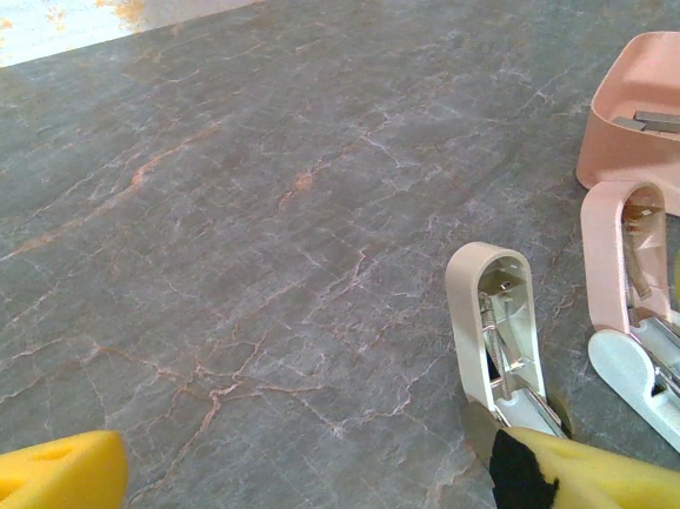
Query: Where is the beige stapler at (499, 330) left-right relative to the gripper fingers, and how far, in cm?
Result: right: 6.4
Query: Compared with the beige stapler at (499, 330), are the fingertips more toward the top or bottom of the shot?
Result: bottom
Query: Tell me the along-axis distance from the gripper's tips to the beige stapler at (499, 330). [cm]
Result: 6.0
